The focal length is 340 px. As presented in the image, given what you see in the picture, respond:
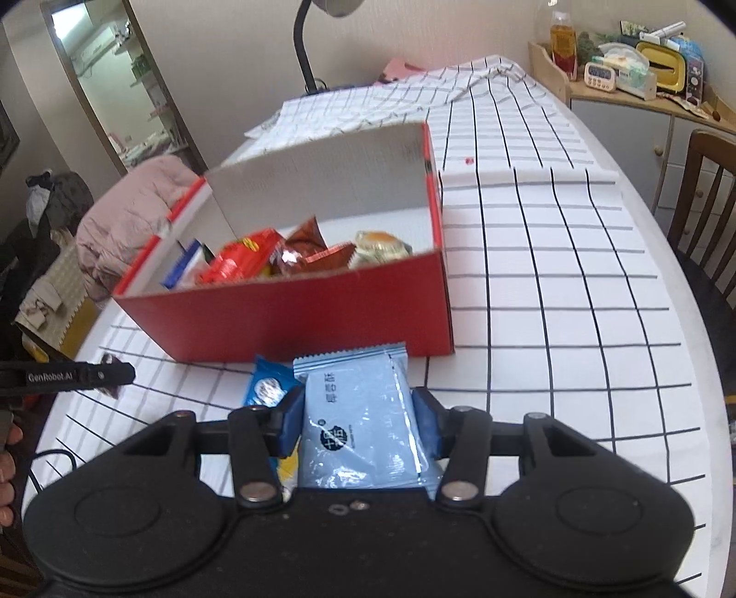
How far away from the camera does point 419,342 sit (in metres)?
0.245

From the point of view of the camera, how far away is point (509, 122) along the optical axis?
50.3 centimetres

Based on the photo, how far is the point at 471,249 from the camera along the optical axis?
12.74 inches

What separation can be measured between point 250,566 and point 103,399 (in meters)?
0.418

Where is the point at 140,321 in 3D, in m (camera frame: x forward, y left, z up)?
(0.267, 0.201, -0.008)

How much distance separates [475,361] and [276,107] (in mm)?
1130

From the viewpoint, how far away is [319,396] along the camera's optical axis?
0.131 m

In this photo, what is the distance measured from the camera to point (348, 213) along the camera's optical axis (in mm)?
403

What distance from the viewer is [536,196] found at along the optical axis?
1.158 ft

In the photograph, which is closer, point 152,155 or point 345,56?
point 345,56

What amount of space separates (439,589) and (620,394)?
0.784 feet

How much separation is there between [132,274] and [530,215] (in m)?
0.412

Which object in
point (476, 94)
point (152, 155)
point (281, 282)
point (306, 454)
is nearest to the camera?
point (306, 454)

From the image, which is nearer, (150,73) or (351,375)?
(351,375)

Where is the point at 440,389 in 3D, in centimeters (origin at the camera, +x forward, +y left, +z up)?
(24.1, -5.8, -5.6)

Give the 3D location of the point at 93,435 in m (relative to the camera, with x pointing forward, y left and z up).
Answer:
(0.289, 0.312, -0.144)

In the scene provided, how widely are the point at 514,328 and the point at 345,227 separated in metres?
0.229

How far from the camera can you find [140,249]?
2.874 ft

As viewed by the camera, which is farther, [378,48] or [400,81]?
[378,48]

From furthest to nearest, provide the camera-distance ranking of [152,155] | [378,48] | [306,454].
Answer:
1. [152,155]
2. [378,48]
3. [306,454]

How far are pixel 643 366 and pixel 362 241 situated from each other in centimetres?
27.1

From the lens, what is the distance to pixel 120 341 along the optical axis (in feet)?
1.253

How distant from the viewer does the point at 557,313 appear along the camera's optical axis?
0.252 meters
